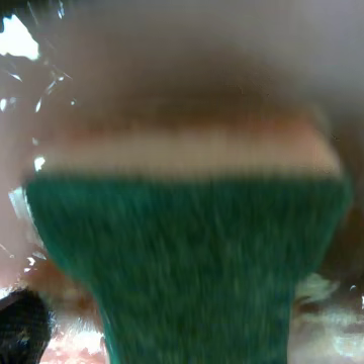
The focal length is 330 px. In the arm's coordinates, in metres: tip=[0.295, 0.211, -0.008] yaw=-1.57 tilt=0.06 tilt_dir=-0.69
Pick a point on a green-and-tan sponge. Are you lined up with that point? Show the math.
Green-and-tan sponge: pixel (189, 233)
Going straight down, the gripper lands at: (208, 299)
Gap right in the picture ≈ -0.004 m
Gap up in the picture ≈ 0.032 m
Picture right, in the arm's axes = (cos(yaw), sin(yaw)) = (cos(-1.57), sin(-1.57)) = (0.001, -1.000)
Picture up, in the arm's axes = (-sin(yaw), cos(yaw)) = (1.000, 0.001)
Move = gap right × picture right + gap up × picture up = -0.004 × (0.001, -1.000) + 0.032 × (1.000, 0.001) = (0.032, 0.004) m
New position = tip + move = (0.295, 0.211) + (0.032, 0.004) = (0.327, 0.215) m
Distance to move = √(0.032² + 0.004²) = 0.032 m
Lined up (within 0.02 m)? 0.032 ≥ 0.02, so no
